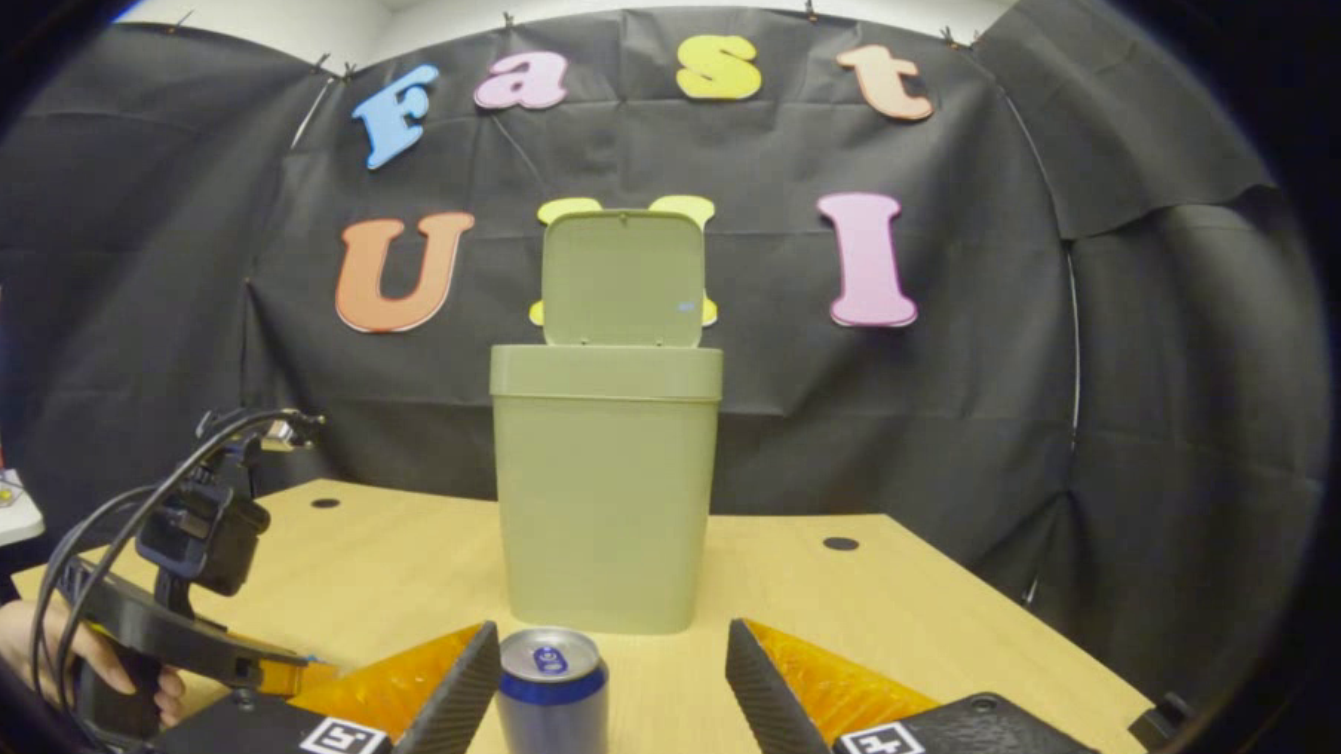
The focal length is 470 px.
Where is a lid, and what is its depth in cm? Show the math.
Pixel: (620, 279)
Endpoints: (541, 276), (703, 279)
Size in pixels = sqrt((703 - 541)^2 + (279 - 276)^2) = 162 px
Actual size: about 19.1 cm
Depth = focal length * actual size / size in pixels = 470 * 19.1 / 162 = 55.4 cm
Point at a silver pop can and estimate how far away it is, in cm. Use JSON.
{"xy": [554, 677], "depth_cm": 20.3}
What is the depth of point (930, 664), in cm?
30.5
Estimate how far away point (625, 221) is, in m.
0.520
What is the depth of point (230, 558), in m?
0.188
